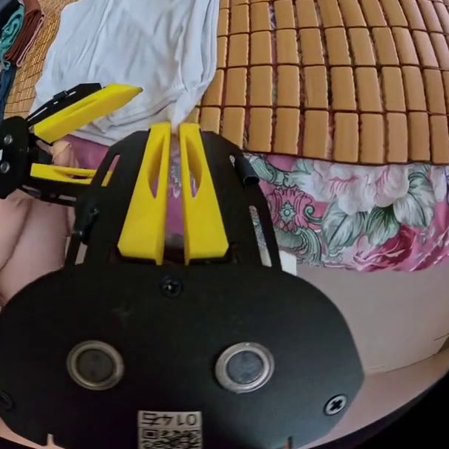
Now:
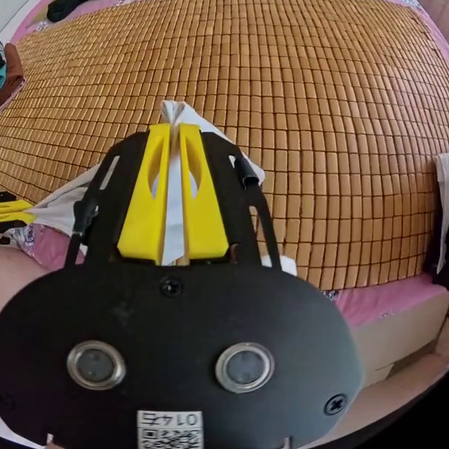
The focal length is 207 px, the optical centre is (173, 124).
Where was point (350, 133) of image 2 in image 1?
out of view
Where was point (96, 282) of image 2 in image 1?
on the gripper
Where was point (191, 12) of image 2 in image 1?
out of view
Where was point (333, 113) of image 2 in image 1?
out of view
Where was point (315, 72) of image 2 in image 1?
out of view
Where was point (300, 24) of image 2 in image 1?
out of view
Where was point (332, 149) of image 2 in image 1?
out of view
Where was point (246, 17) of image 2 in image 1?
out of view
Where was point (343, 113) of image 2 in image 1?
out of view
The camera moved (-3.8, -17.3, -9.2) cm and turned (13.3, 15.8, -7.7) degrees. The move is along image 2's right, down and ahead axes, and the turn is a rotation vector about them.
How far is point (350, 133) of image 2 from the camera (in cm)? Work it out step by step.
Match in image 1: out of view, so can't triangulate
Depth ≈ 29.1 cm
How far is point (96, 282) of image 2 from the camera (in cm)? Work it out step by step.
Match in image 1: it moves with the camera, so can't triangulate
Depth ≈ 4.3 cm
